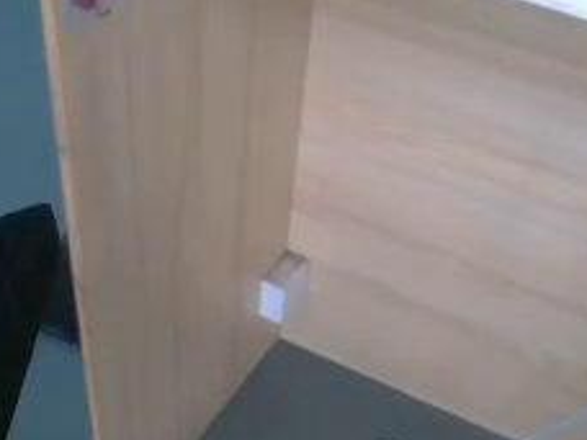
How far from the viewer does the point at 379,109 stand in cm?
110.2

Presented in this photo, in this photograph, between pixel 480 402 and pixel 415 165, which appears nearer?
pixel 415 165

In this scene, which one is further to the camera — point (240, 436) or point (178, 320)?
point (240, 436)

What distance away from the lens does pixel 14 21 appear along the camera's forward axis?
81.79 inches

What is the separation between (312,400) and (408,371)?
162mm

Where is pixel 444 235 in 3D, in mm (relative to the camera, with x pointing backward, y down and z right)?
(-1172, 23, 212)

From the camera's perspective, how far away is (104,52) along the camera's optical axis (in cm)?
72.6

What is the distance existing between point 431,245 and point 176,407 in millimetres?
421

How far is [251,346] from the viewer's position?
4.417ft

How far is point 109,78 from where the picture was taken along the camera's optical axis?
2.436ft

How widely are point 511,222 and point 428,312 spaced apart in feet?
0.73

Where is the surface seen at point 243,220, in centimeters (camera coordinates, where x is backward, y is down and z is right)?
(-111.9, 0.2, -6.2)

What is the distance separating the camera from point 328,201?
1229mm

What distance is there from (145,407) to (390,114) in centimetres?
48.9

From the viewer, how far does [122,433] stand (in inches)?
41.50

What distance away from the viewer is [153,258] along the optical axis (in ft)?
3.08

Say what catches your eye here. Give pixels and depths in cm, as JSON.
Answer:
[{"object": "desk", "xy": [189, 173], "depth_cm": 93.7}]

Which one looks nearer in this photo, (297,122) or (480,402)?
(297,122)
